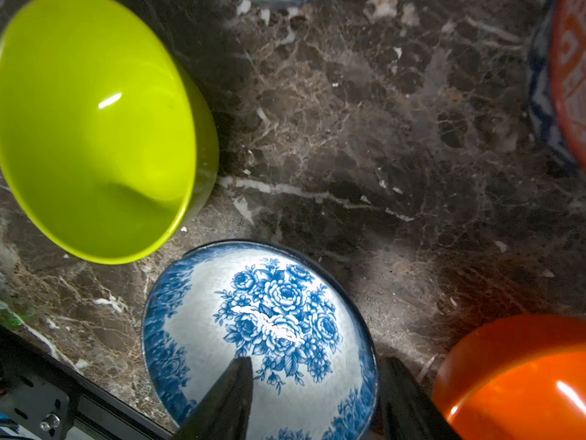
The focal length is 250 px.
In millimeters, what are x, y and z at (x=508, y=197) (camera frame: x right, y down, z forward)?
(118, -11, 126)

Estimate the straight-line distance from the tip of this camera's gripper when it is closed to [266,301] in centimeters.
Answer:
7.3

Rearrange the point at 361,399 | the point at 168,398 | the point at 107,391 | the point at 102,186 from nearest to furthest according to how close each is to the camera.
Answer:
the point at 361,399 → the point at 168,398 → the point at 102,186 → the point at 107,391

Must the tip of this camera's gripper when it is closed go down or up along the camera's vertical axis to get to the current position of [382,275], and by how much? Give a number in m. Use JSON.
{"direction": "up", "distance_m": 0.020}

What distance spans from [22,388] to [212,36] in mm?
329

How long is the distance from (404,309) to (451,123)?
105 millimetres

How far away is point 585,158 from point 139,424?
33.9 centimetres

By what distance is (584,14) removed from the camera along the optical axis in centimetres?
9.5

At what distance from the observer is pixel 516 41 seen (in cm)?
11.4

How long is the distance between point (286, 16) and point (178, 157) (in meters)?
0.10

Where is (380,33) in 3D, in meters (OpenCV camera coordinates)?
(0.047, -0.092, 0.129)

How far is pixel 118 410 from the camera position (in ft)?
0.77

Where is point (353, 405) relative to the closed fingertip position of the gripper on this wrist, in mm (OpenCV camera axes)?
(22, 34, 26)

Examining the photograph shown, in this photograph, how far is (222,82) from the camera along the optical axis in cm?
15.6

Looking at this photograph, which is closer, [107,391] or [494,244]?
[494,244]

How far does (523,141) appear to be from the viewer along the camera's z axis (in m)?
0.12

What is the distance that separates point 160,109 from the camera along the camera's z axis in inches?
6.13

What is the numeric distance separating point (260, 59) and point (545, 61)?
0.13 metres

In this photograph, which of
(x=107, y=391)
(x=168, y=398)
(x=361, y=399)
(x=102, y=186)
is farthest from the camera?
(x=107, y=391)

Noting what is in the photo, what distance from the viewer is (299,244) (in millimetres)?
161

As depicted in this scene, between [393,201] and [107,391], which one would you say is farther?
[107,391]

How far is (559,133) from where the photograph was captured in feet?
0.25

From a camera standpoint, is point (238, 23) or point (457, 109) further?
point (238, 23)

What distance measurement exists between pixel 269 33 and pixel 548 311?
219 millimetres

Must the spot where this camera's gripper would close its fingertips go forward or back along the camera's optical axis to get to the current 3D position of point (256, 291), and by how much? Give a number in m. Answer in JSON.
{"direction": "forward", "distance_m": 0.066}

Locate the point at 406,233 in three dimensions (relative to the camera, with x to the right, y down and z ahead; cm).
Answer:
(6.9, 0.8, 14.3)

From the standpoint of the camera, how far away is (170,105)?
0.15 metres
